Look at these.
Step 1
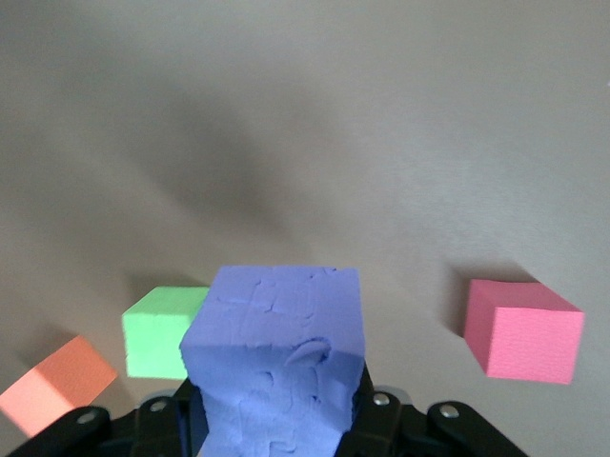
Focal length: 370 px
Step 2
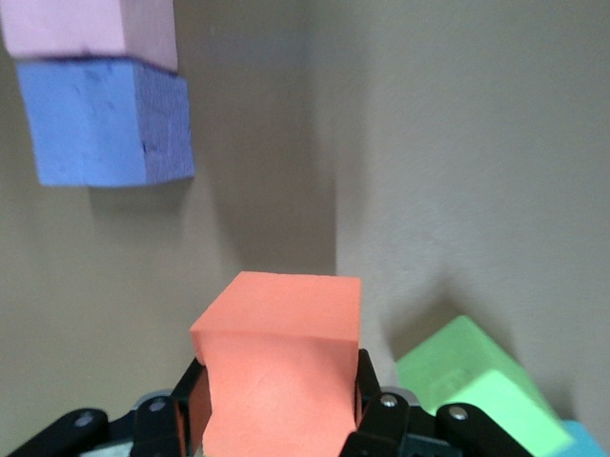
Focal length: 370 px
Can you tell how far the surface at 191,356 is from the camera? 10.9 inches
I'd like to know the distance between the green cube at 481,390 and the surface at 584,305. 4.0 inches
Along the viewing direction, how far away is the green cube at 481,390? 7.5 inches
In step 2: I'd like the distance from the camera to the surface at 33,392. 11.9 inches
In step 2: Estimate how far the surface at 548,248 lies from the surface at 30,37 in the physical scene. 11.9 inches
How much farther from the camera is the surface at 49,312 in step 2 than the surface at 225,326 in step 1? 6.0 inches
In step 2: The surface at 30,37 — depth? 6.8 inches
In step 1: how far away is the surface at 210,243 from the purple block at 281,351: 9.5 inches
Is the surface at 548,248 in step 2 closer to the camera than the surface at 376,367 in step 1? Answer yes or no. yes
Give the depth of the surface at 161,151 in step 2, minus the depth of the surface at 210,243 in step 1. -5.7 inches
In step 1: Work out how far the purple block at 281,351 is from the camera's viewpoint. 4.7 inches
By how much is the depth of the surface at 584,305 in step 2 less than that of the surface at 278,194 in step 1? 3.8 inches
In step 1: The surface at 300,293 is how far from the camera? 5.7 inches
